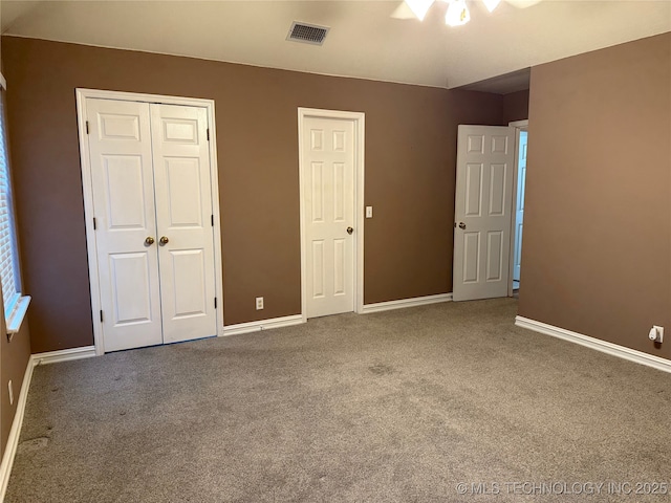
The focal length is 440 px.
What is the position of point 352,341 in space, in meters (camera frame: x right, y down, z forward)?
(0.15, 0.79, 3.87)

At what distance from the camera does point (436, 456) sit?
2207mm

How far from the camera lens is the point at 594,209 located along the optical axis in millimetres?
3545

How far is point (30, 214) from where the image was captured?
3.19 meters

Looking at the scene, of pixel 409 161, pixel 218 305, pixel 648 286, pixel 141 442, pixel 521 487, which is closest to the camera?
pixel 521 487

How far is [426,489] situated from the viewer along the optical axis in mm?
1969

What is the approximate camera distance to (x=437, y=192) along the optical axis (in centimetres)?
494

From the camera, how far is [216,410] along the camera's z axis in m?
2.67

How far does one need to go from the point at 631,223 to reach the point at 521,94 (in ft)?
7.53

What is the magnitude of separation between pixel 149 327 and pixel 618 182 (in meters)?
3.92

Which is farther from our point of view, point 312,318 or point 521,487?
point 312,318

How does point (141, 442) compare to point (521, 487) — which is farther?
point (141, 442)

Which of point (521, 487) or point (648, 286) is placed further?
point (648, 286)

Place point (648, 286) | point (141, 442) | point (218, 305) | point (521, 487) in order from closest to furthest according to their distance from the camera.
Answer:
point (521, 487), point (141, 442), point (648, 286), point (218, 305)

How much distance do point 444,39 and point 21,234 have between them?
3746 mm

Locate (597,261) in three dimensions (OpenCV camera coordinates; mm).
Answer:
(2118, 81, 3566)

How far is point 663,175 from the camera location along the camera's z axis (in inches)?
122

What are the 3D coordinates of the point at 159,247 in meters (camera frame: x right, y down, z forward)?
(-1.45, -0.03, 3.65)

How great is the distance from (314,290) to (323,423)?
2058 mm

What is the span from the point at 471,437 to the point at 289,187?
8.65 feet

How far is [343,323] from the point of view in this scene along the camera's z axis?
435 centimetres

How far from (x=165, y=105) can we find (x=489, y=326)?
348 cm

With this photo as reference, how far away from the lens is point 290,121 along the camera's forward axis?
4035mm
